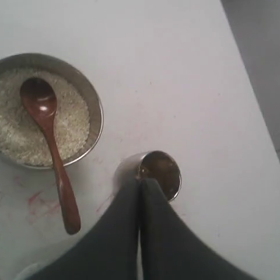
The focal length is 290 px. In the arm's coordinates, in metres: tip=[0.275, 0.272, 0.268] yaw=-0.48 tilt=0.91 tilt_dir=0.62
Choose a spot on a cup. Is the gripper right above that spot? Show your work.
Cup: at (162, 169)
Where the gripper would land: (18, 236)
Error right in the image ≈ 0.166 m
Error up in the image ≈ 0.091 m
Image right, in the arm's axes = (cos(yaw), sin(yaw)) = (cos(-0.48), sin(-0.48)) = (0.887, -0.462)
Image up, in the arm's axes = (-sin(yaw), cos(yaw)) = (0.462, 0.887)
Move = error right * image right + error up * image up = 0.166 * (0.887, -0.462) + 0.091 * (0.462, 0.887) = (0.189, 0.004) m
Goal = tip + move = (0.275, 0.272) + (0.189, 0.004) = (0.464, 0.276) m
Length of the move = sqrt(0.189^2 + 0.004^2) = 0.189 m
Lined up (within 0.02 m)? 0.189 >= 0.02, so no
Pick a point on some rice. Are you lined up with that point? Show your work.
Rice: at (7, 125)
Where the gripper would land: (18, 236)
Error right in the image ≈ -0.039 m
Error up in the image ≈ 0.110 m
Image right, in the arm's axes = (cos(yaw), sin(yaw)) = (cos(-0.48), sin(-0.48)) = (0.887, -0.462)
Image up, in the arm's axes = (-sin(yaw), cos(yaw)) = (0.462, 0.887)
Move = error right * image right + error up * image up = -0.039 * (0.887, -0.462) + 0.110 * (0.462, 0.887) = (0.016, 0.116) m
Goal = tip + move = (0.275, 0.272) + (0.016, 0.116) = (0.291, 0.388) m
Length of the move = sqrt(0.016^2 + 0.116^2) = 0.117 m
Lined up (within 0.02 m)? 0.117 >= 0.02, so no
